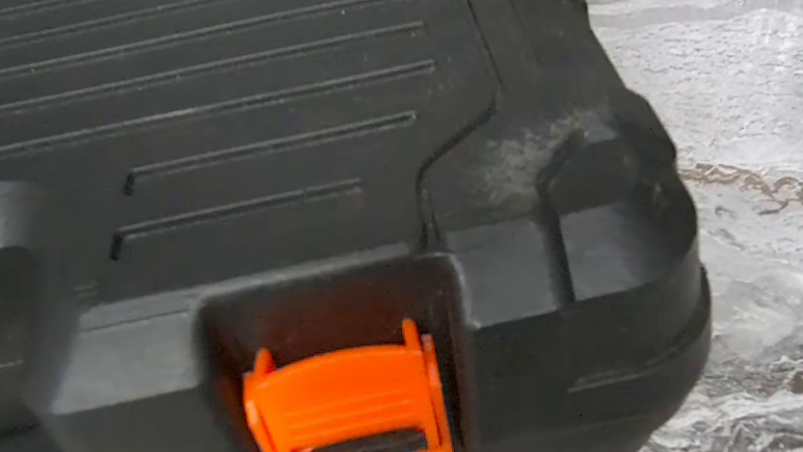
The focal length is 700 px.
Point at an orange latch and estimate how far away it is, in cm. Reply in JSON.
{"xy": [349, 429], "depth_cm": 13.7}
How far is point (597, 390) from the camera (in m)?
0.138
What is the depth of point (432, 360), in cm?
13.1
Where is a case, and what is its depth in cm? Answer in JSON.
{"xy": [11, 144], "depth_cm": 15.7}
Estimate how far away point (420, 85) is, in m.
0.152
